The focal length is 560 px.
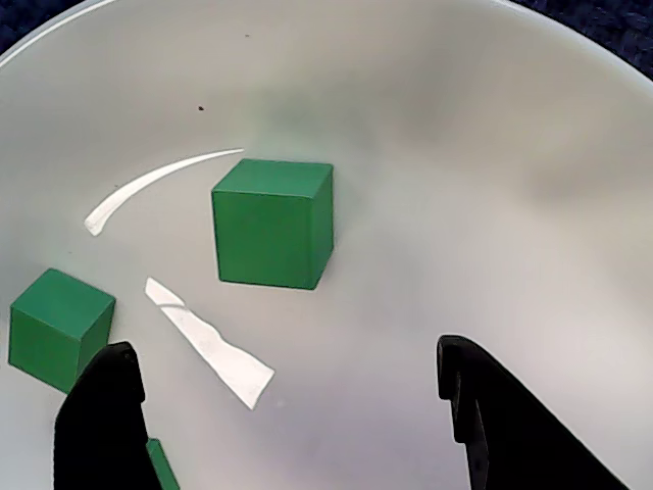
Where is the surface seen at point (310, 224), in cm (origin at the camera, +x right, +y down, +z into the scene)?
(-1.1, -0.3, 11.1)

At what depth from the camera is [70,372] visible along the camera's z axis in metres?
0.123

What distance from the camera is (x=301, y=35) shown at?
10.4cm

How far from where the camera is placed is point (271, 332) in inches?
5.78

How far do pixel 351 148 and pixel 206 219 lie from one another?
0.041m

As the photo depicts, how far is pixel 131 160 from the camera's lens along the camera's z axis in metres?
0.124

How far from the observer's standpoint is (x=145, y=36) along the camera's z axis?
0.100 m

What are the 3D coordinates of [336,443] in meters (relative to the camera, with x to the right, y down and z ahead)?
(-0.009, 0.061, 0.159)

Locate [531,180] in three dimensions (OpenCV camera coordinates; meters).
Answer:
(0.037, -0.014, 0.121)

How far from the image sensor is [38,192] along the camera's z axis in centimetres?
12.1

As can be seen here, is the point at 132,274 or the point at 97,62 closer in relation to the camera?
the point at 97,62

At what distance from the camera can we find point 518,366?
14.0 centimetres

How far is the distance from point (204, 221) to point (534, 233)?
80 millimetres

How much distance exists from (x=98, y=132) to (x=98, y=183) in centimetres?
1.6

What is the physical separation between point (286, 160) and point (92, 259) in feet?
0.206

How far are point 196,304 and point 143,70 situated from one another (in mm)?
66

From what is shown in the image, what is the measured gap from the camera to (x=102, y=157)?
0.122 metres

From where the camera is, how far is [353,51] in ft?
0.352
